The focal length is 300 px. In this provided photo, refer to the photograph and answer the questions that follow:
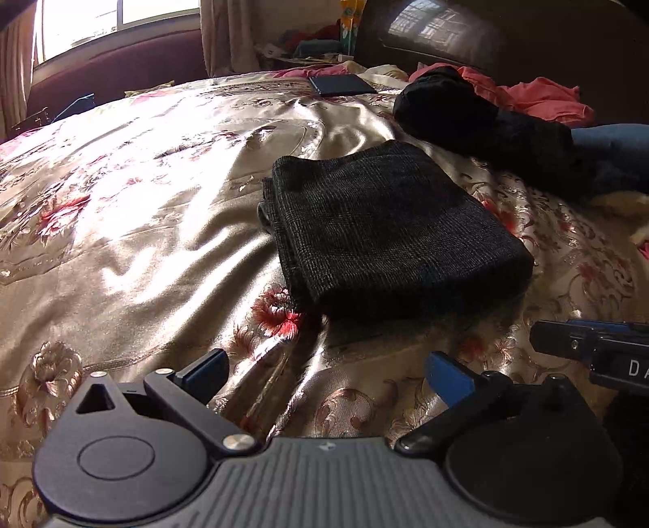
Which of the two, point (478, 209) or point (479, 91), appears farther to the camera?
point (479, 91)

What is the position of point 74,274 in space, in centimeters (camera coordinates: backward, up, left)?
(-20.6, 0.7, 23.2)

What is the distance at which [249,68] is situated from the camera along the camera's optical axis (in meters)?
1.568

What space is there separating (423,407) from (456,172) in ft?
1.061

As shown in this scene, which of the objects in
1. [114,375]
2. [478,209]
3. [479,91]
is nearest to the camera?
[114,375]

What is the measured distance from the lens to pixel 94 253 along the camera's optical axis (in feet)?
0.744

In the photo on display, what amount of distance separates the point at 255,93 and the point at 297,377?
731 mm

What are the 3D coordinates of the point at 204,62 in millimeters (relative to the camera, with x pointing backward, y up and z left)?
(-1473, 1440, 800)

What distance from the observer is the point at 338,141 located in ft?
1.267

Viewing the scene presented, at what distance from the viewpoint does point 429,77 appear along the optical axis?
0.412 metres

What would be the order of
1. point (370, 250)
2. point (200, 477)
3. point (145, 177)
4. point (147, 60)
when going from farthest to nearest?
1. point (147, 60)
2. point (145, 177)
3. point (370, 250)
4. point (200, 477)

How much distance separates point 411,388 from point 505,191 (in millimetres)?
309

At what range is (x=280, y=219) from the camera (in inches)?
8.93

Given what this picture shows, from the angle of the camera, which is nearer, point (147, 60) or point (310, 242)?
point (310, 242)

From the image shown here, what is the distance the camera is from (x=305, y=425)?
0.162 m

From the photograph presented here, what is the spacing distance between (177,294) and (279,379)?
9.9 cm

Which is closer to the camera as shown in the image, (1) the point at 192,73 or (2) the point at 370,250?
(2) the point at 370,250

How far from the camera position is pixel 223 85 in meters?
0.749

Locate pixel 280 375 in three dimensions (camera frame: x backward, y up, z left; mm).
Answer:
(-180, -58, 28)

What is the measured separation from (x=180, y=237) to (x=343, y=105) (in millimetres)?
492

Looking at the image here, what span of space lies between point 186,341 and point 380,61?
1.396 m

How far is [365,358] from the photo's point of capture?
0.193 meters

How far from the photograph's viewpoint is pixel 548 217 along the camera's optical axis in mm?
296
